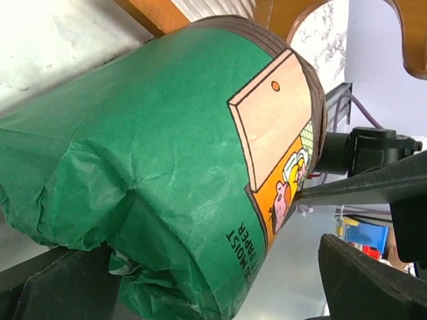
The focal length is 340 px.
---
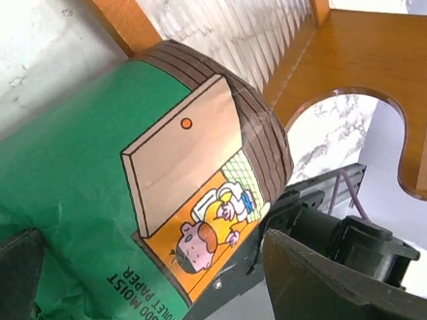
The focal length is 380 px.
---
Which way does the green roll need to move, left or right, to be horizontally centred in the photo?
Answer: Right
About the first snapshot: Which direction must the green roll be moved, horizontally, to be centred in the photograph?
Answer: Right
